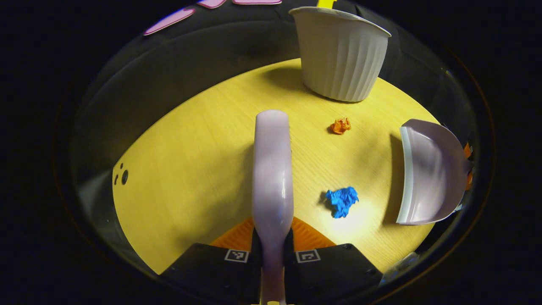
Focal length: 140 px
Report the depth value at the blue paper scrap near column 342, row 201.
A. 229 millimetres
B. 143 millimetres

B

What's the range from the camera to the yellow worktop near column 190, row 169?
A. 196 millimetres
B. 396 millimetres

A

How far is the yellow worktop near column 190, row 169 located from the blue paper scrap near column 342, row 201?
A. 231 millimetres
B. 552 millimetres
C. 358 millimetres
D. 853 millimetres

A

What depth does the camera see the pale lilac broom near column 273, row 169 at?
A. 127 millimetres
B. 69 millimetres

A

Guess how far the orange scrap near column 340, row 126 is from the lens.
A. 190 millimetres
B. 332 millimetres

A

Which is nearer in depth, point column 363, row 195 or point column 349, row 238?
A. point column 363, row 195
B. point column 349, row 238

B

